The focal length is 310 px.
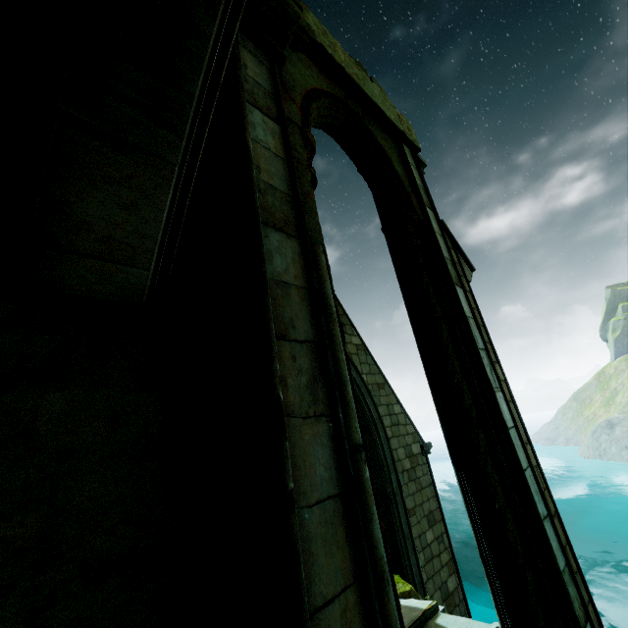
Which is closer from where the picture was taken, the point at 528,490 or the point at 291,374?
the point at 291,374

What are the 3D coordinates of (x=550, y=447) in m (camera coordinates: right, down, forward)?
(41.13, 23.25, 54.50)

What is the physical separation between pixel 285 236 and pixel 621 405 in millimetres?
57437

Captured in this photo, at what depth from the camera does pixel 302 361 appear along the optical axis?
6.02ft

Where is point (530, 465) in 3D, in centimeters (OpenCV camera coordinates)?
(265, 186, 385)

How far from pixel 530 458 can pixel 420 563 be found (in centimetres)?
578

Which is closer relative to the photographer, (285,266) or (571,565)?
(285,266)

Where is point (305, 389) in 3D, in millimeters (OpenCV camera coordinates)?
(-47, 423, 1769)

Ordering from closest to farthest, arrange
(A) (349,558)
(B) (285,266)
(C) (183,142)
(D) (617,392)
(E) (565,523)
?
(A) (349,558), (C) (183,142), (B) (285,266), (E) (565,523), (D) (617,392)

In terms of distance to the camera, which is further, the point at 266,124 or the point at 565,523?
the point at 565,523

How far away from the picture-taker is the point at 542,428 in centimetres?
6819

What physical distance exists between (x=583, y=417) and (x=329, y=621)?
2829 inches

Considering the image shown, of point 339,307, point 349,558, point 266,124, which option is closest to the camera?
point 349,558

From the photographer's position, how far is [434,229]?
481cm

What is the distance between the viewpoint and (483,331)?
4.88 m

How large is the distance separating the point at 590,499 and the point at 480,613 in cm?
3006

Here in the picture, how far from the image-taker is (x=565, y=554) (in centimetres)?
351

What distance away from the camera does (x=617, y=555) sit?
2533cm

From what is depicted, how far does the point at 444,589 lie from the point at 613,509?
3380 cm

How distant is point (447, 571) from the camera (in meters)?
8.29

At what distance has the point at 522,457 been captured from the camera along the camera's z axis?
12.4ft

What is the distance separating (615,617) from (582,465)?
786 inches

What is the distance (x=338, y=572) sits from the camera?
147 cm
